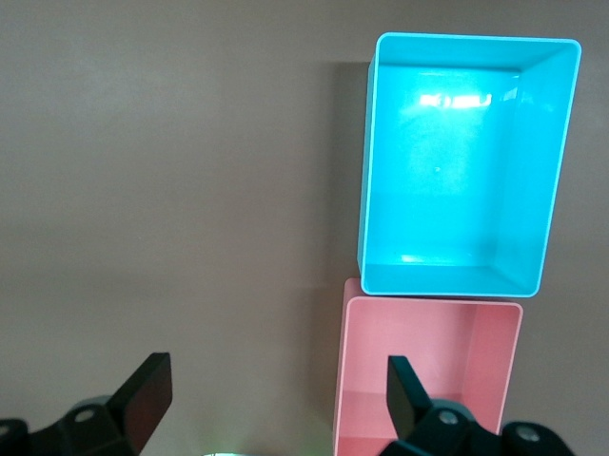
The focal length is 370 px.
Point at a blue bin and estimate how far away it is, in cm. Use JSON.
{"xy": [468, 113], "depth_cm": 53.1}
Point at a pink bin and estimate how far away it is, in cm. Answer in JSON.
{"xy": [458, 344], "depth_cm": 61.1}
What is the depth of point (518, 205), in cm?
52.0
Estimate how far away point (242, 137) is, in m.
0.532
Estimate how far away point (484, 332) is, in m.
0.575
